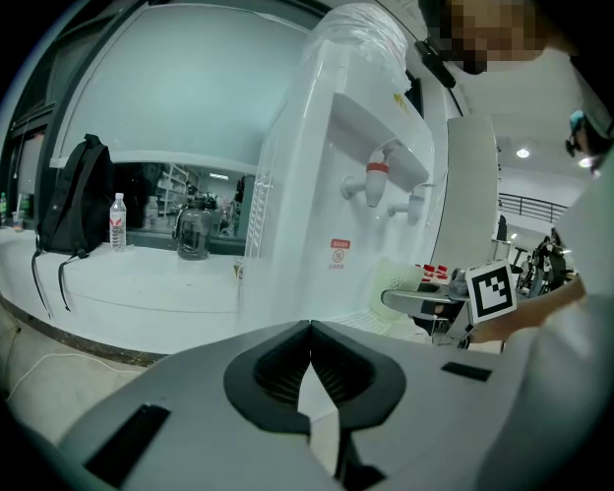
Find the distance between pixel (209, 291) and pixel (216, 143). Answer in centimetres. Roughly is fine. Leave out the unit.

66

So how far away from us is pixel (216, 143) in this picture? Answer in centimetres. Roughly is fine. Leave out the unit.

55

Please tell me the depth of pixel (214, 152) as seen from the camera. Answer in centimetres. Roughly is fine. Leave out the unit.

56

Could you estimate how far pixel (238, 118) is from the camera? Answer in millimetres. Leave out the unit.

558

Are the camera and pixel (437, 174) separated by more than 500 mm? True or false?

True

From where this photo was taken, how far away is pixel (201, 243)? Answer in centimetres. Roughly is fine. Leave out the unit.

47

